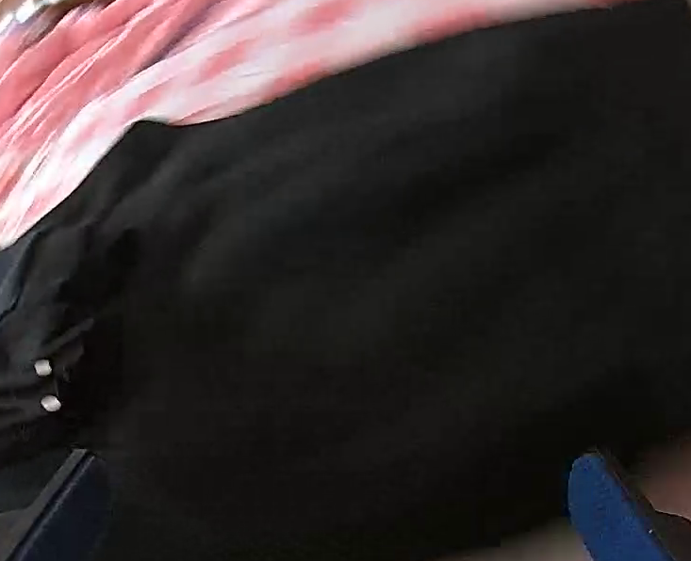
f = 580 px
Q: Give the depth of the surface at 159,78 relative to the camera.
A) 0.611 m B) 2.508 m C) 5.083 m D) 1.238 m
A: A)
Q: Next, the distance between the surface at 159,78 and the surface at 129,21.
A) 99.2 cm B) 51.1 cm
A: A)
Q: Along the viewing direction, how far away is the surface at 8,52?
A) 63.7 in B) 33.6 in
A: A)
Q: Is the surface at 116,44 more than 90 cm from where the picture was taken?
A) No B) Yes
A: B)
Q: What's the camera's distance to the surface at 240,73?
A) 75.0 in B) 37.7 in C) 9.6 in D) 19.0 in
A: D)
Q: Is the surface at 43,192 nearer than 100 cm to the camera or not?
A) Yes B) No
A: A)
